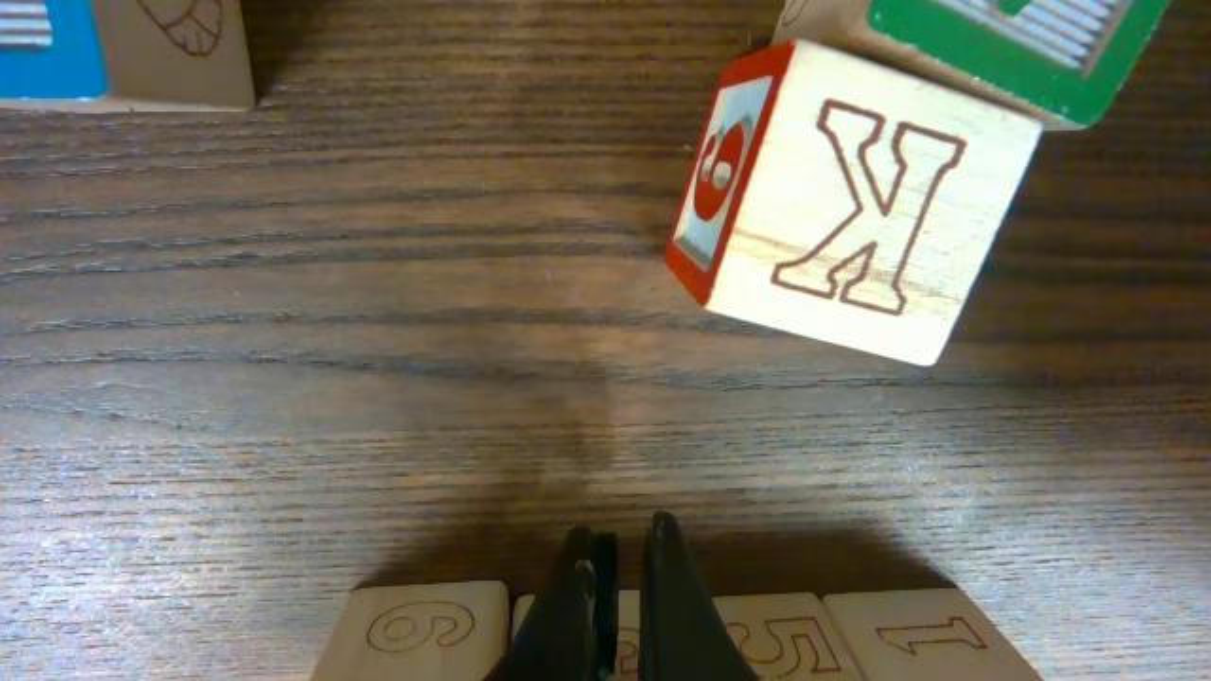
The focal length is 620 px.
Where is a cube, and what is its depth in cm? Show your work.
Pixel: (859, 163)
Edges: (804, 333), (891, 71)
Size in the image = sqrt((891 - 804)^2 + (333 - 71)^2) = 276 px
Actual size ≈ 2.9 cm
Depth = focal length * actual size / size in the image = 620 * 2.9 / 276 = 6.5 cm
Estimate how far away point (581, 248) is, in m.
0.097
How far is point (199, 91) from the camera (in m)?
0.073
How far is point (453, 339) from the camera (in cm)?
10.0
